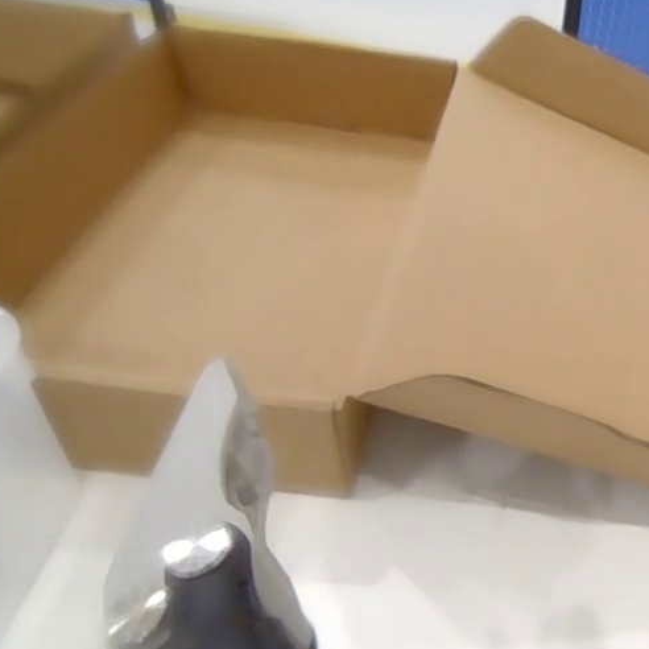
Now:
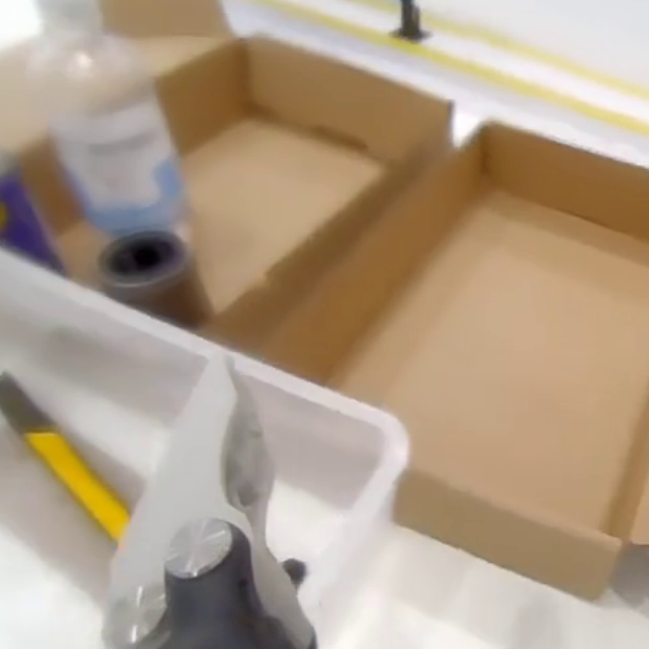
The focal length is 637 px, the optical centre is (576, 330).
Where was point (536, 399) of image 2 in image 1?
[262, 305]
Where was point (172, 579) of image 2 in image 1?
on the gripper
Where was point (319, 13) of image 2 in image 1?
hidden
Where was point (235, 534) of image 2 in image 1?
on the gripper
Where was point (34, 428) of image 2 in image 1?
out of view
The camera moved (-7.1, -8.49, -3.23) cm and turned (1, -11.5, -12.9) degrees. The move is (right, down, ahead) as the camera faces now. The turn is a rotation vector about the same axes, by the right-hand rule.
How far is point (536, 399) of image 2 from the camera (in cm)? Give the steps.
In image 1: (262, 305)
Lens distortion: small
Corrected for the turn = (262, 305) rotated by (-1, 11.5, 12.9) degrees = (419, 267)
Parallax in y = 267 - 399 = -132 px
Pixels from centre = 267 - 330 = -63 px
Depth = (focal length * move down - pixels from centre * move ahead) / parallax = (637 * (-8.49) - (-63) * (-3.23)) / (-132) = (-5408.13 - 203.49) / (-132) = -5611.62 / (-132) = 42.5 cm
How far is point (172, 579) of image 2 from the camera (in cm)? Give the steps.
In image 1: it moves with the camera, so can't triangulate
Depth ~ 7.6 cm
